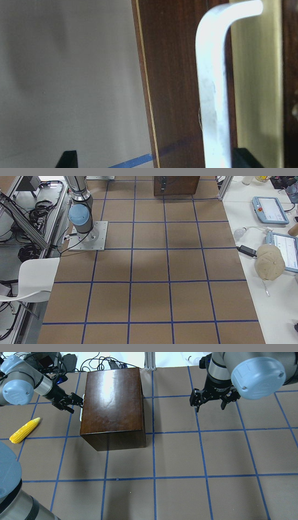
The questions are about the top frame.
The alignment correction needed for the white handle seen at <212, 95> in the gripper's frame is 3cm right and 5cm up.
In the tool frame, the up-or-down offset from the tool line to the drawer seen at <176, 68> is 5cm up.
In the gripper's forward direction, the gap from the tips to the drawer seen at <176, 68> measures 6cm.
